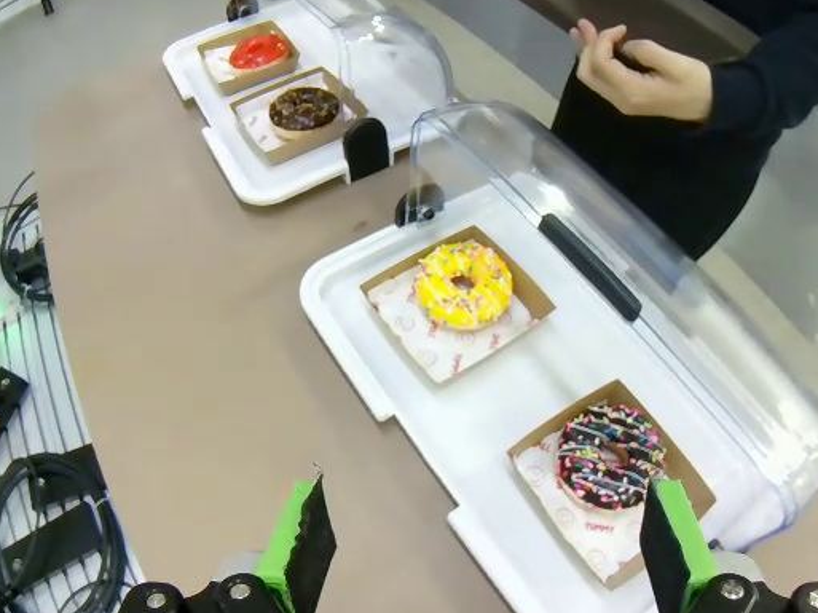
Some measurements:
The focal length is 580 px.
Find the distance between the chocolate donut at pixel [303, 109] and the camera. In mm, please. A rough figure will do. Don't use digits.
six hundred eighty-two millimetres

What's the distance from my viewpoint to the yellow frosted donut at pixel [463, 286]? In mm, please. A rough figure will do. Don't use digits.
five hundred sixty-eight millimetres

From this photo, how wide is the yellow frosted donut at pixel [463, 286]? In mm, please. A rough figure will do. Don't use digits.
ninety-four millimetres

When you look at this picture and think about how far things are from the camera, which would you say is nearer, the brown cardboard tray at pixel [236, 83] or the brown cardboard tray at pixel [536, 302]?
the brown cardboard tray at pixel [536, 302]

